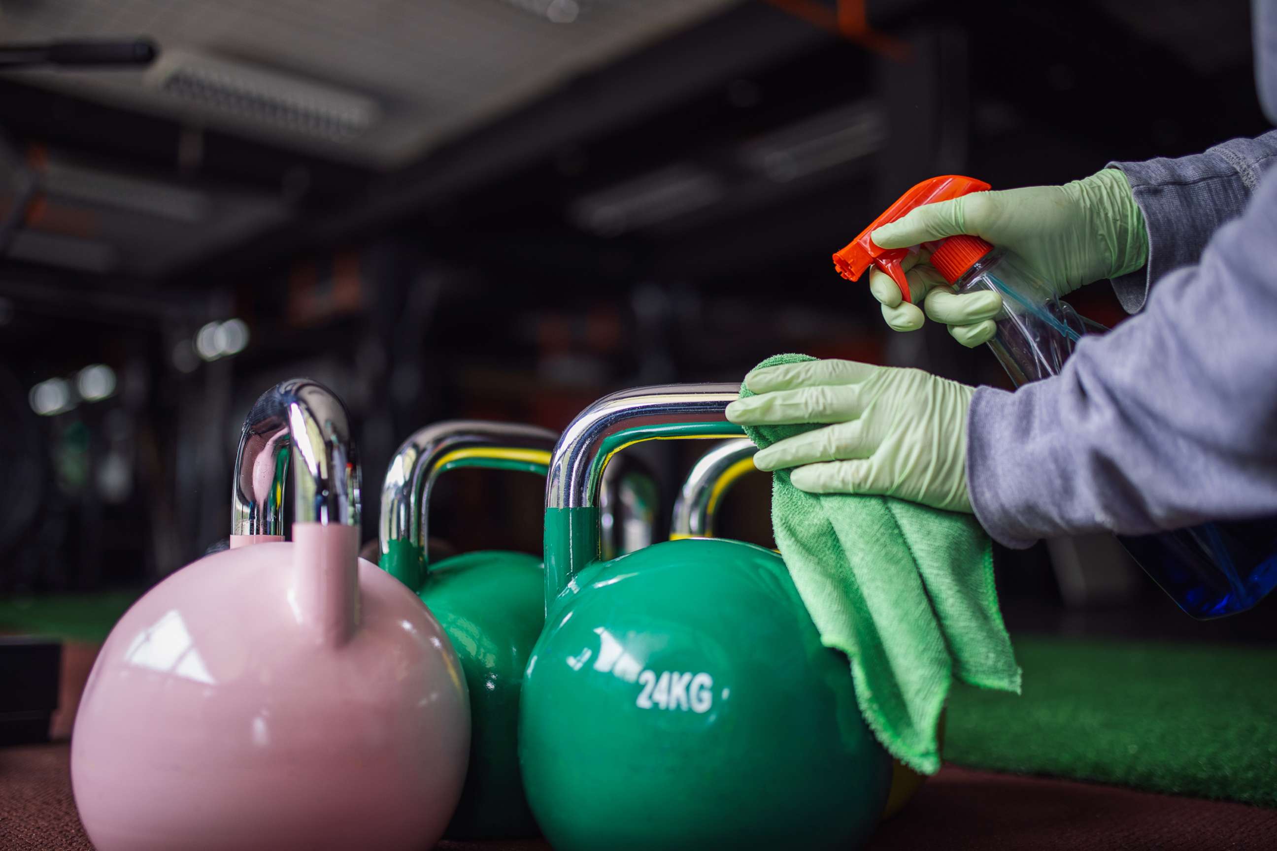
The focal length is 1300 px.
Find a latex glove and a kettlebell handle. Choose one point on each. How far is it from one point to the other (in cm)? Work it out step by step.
Latex glove: at (1023, 227), depth ≈ 78.9 cm
Kettlebell handle: at (317, 500), depth ≈ 64.1 cm
Offset in the image plane ≈ 42.2 cm
Depth offset = 78.9 - 64.1 = 14.8 cm
Total distance = sqrt(offset in the image plane^2 + depth offset^2) = sqrt(42.2^2 + 14.8^2) = 44.7 cm
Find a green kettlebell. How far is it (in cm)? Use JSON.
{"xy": [474, 604], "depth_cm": 77.9}
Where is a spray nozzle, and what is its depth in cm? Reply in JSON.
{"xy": [895, 211], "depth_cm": 78.4}
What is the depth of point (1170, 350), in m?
0.606
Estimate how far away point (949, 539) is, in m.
0.685
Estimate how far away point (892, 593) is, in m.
0.668
